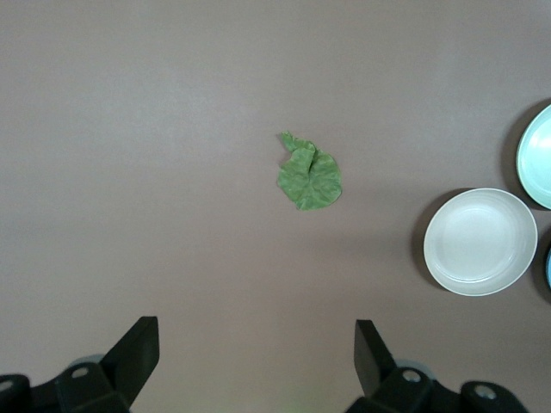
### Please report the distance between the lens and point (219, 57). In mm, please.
562

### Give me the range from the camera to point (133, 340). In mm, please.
131

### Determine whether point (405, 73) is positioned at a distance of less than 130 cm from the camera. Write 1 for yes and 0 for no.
1

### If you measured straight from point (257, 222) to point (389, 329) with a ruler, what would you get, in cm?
33.1

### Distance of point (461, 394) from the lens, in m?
0.097

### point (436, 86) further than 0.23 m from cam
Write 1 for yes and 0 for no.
1

